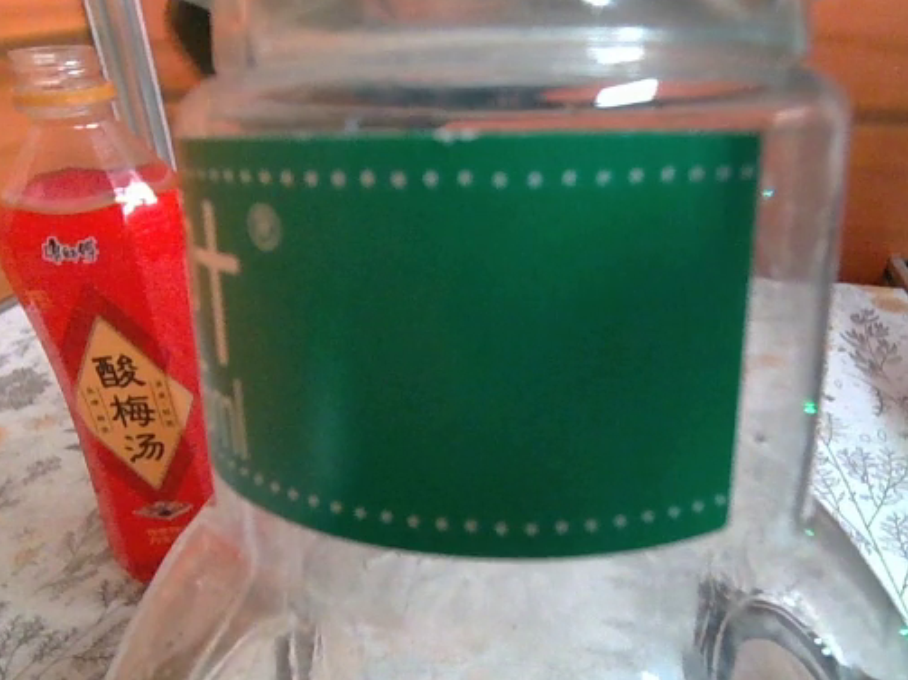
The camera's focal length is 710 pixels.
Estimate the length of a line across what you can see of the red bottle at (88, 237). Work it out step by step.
Real size ≈ 20.8 cm
Endpoints: (52, 47), (153, 572)
Apparent size = √((153 − 52)² + (572 − 47)²) = 535 px
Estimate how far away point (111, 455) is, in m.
0.276
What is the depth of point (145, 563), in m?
0.303
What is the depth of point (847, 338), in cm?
50.5
